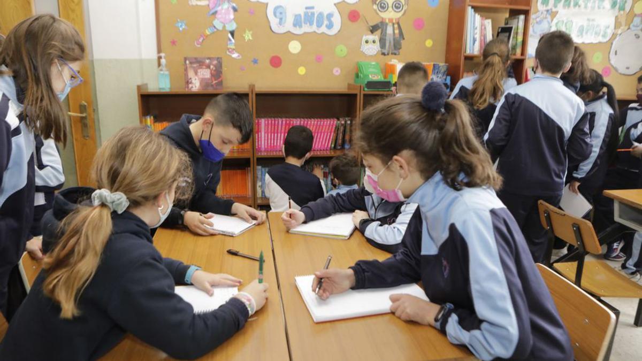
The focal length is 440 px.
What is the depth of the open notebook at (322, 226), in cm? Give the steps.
Opposite edges: (289, 230), (354, 230)
Real span across the line of sight ≈ 28.5 cm
Span in pixels = 354 − 289 = 65 px
Depth = focal length × real span / span in pixels = 440 × 28.5 / 65 = 192.9 cm
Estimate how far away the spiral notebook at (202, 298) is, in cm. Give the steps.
Opposite edges: (174, 290), (237, 293)
Real span across the line of sight ≈ 18.9 cm
Span in pixels = √((237 − 174)² + (293 − 290)²) = 63 px
Depth = focal length × real span / span in pixels = 440 × 18.9 / 63 = 132.0 cm
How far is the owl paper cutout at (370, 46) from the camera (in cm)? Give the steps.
Opposite edges: (370, 34), (370, 56)
Real span across the line of sight ≈ 19.0 cm
Span in pixels = 56 − 34 = 22 px
Depth = focal length × real span / span in pixels = 440 × 19.0 / 22 = 380.0 cm
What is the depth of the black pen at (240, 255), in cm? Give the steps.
Opposite edges: (226, 250), (259, 259)
Real span across the line of sight ≈ 12.8 cm
Span in pixels = √((259 − 226)² + (259 − 250)²) = 34 px
Depth = focal length × real span / span in pixels = 440 × 12.8 / 34 = 165.6 cm
